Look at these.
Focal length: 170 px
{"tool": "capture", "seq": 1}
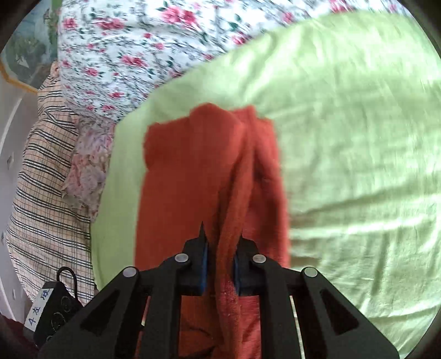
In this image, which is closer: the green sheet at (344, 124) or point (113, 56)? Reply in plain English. Pretty sure it's the green sheet at (344, 124).
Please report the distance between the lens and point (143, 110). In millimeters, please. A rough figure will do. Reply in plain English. Around 329 millimeters.
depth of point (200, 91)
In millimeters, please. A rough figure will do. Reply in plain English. The camera is 199 millimeters from point (200, 91).
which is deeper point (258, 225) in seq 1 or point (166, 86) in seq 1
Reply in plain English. Farther: point (166, 86) in seq 1
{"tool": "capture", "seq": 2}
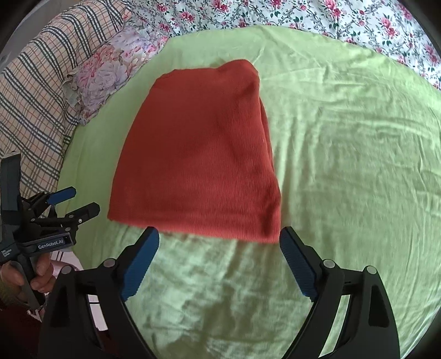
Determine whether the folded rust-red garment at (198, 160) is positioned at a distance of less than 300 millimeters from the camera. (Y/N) Y
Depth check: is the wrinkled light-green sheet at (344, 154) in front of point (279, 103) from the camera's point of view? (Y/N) Y
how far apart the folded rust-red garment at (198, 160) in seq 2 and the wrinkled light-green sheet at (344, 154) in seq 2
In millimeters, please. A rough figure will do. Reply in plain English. Just about 197 millimeters.
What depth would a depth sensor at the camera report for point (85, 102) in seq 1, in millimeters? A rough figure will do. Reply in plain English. Looks like 392 millimeters.
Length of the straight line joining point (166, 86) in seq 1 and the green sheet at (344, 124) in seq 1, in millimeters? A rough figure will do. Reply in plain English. approx 278 millimeters
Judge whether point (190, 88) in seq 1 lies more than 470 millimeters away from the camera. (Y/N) N
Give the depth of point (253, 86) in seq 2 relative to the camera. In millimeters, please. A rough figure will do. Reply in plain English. 213 millimeters.
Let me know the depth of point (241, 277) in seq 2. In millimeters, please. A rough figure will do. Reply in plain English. I'd estimate 168 millimeters.
